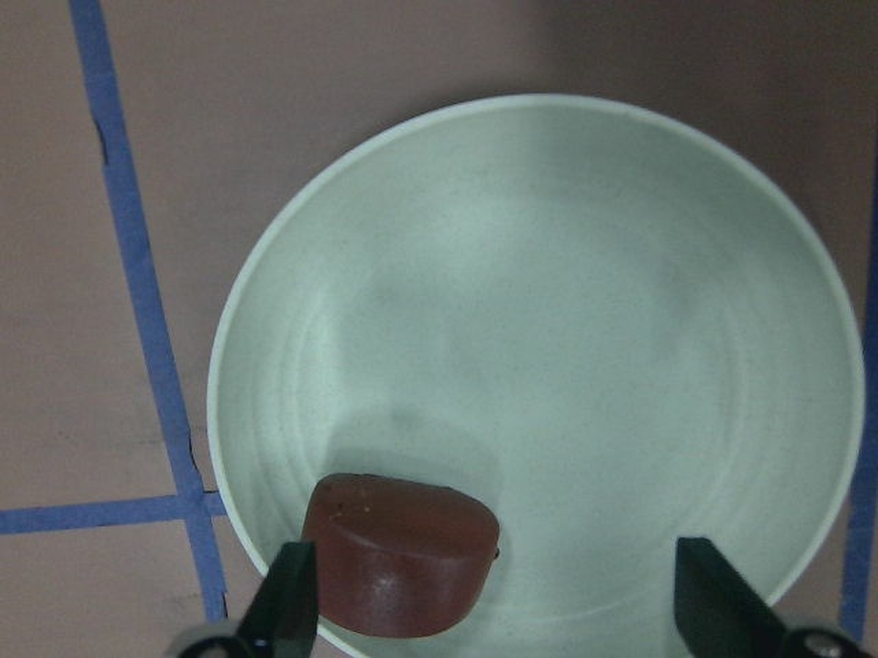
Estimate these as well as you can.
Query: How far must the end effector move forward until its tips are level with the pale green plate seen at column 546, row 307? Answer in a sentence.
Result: The remaining forward travel before the fingers are even with the pale green plate is 5 cm.
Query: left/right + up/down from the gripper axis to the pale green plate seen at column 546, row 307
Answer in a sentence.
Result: Move the gripper 2 cm to the right and 6 cm up.
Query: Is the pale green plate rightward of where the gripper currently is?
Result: Yes.
